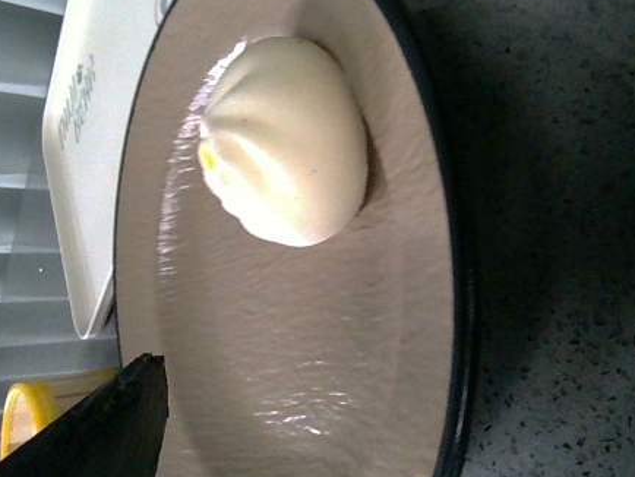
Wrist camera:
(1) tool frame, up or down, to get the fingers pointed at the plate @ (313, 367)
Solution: down
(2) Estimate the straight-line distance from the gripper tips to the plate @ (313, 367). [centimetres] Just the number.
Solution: 10.5
